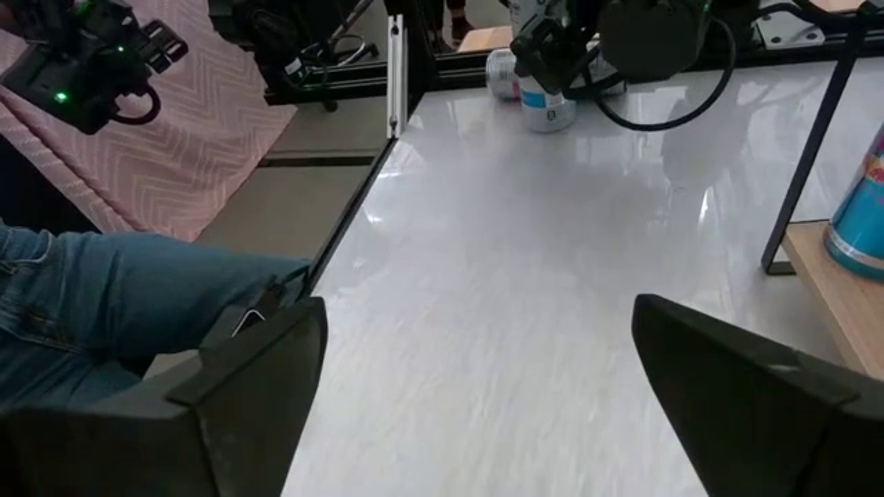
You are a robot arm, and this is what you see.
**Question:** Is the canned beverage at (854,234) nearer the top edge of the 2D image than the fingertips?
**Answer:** Yes.

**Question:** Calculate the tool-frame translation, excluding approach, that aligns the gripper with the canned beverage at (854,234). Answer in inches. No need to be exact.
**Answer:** 9 in to the right, then 1 in down.

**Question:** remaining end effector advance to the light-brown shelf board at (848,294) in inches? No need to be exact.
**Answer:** Around 5 in.

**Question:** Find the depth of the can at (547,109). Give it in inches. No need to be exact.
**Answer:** Around 19 in.

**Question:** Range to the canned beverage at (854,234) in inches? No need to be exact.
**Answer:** Around 10 in.

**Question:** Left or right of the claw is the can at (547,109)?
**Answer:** Right.

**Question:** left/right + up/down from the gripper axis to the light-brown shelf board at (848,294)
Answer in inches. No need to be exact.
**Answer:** 9 in to the right, then 2 in down.

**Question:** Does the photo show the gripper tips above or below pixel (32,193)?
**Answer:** Below.

